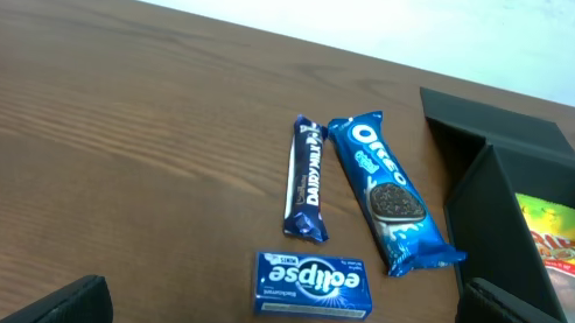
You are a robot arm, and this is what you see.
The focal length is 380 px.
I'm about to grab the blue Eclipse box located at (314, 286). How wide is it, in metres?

0.040 metres

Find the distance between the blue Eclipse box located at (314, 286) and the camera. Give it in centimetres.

24.6 centimetres

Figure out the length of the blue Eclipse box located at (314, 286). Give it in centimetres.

7.5 centimetres

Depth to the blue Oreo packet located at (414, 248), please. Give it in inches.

10.6 inches

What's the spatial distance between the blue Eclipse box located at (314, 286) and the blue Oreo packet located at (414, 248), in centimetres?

8.0 centimetres

